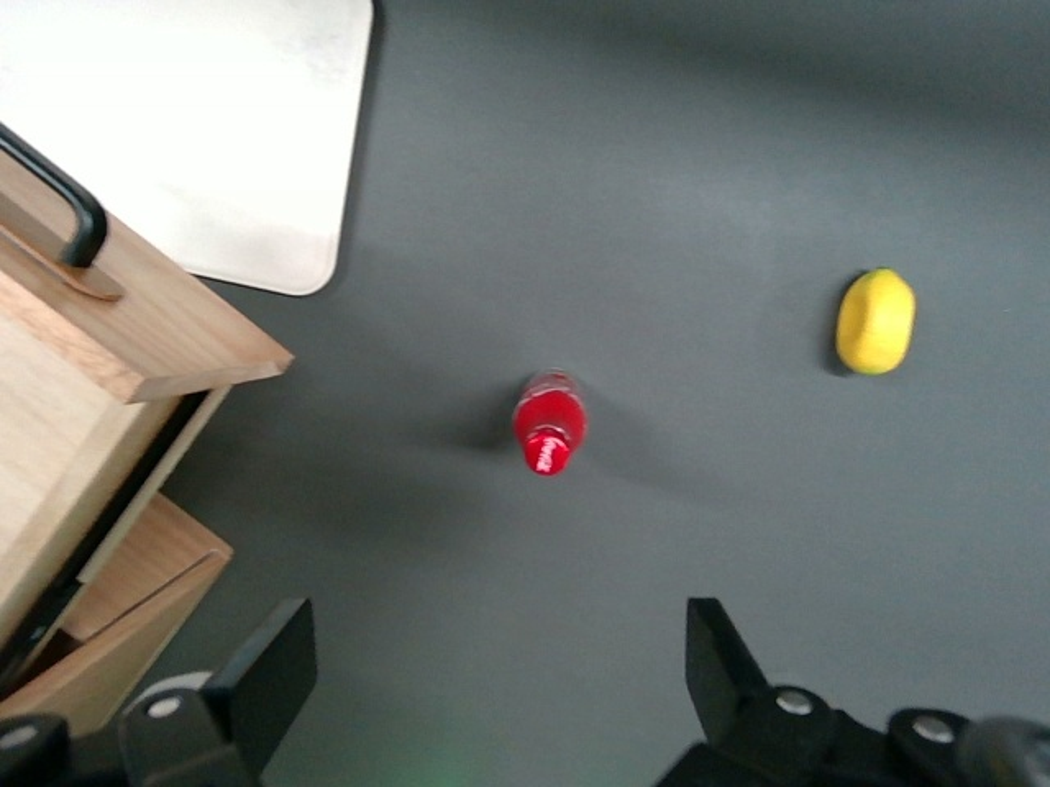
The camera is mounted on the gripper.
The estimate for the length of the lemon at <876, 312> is eight centimetres.
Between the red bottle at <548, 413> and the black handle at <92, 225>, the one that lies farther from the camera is the red bottle.
